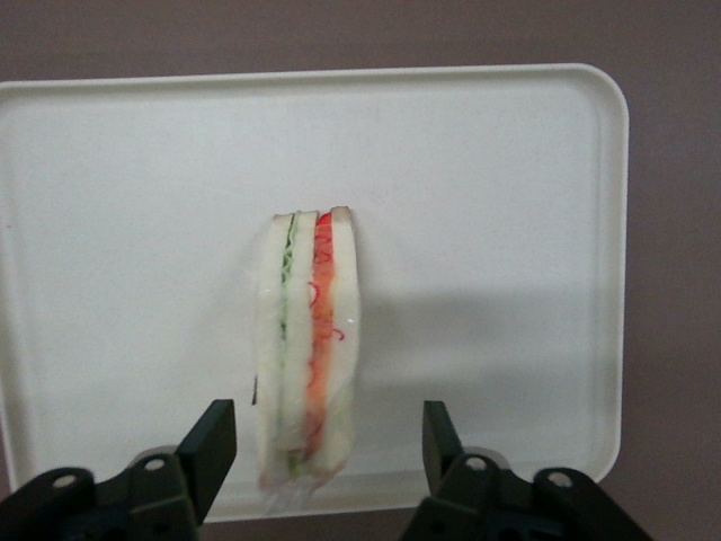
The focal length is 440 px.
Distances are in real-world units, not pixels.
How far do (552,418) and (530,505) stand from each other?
0.655 feet

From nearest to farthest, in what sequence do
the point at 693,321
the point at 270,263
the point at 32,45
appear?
the point at 270,263 → the point at 32,45 → the point at 693,321

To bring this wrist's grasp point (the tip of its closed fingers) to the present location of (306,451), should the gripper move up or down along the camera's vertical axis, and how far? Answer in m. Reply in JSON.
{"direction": "down", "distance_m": 0.027}

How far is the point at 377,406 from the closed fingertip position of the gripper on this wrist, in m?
0.115

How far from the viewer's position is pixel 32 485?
10.1 centimetres

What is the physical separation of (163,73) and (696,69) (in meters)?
0.312

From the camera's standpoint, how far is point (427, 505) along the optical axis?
0.089 metres

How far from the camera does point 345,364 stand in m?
0.198

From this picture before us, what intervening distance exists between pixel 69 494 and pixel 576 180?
10.90 inches

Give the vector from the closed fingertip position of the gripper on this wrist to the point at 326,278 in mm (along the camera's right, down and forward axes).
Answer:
(-6, -51, 43)

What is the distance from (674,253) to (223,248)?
0.278 m

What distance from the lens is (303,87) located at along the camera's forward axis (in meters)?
0.249

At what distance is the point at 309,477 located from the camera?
200 millimetres

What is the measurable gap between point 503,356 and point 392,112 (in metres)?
0.163

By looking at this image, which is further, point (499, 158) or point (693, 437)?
point (693, 437)

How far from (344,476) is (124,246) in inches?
7.66

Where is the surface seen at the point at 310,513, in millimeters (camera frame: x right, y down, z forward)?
(-34, 152, 280)

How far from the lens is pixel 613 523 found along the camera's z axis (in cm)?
8.9

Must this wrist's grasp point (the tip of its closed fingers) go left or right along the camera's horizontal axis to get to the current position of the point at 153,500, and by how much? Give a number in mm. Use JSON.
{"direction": "left", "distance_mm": 34}

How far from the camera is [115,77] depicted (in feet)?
0.802

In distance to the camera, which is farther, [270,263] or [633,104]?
[633,104]

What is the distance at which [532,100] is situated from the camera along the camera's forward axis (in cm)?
25.6

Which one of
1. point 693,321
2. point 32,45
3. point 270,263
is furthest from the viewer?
point 693,321

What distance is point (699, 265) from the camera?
0.274 metres

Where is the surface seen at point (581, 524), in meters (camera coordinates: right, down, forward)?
(0.044, 0.051, 0.089)

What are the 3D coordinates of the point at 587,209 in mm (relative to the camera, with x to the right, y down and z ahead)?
(137, -41, 265)

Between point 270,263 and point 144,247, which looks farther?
point 144,247
